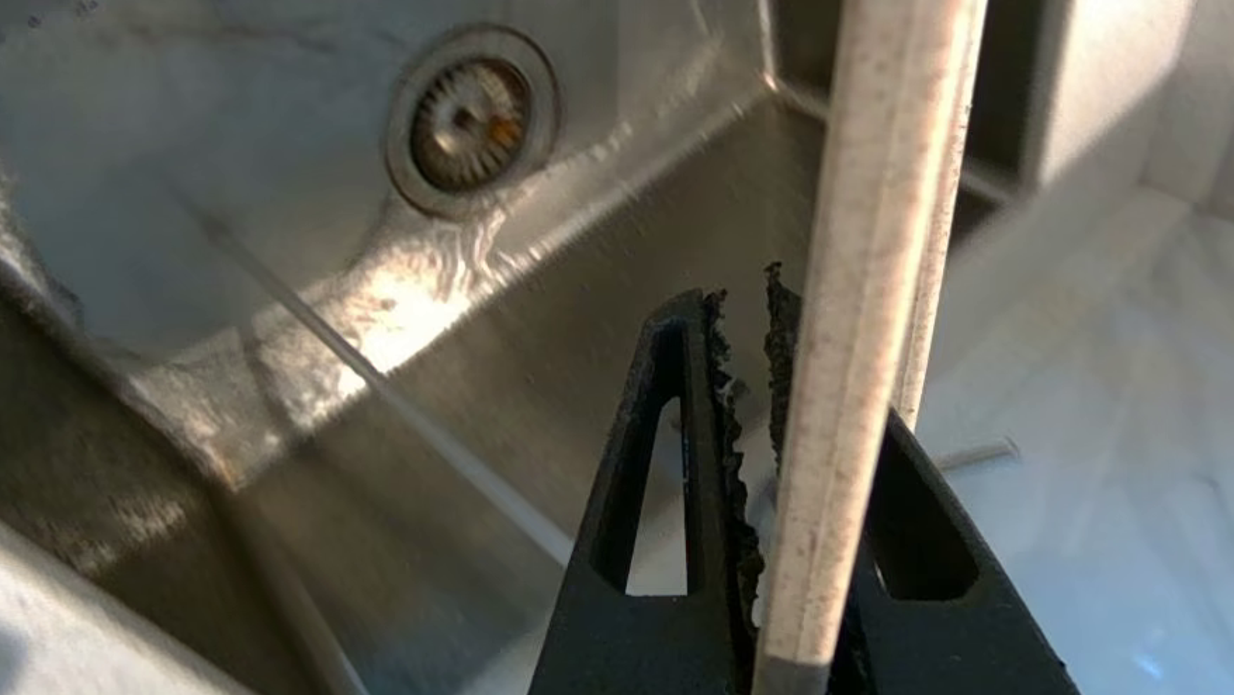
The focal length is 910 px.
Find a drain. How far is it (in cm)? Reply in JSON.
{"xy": [472, 114], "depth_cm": 51.8}
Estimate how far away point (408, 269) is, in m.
0.54
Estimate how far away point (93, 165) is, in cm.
39.5
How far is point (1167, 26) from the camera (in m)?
0.58
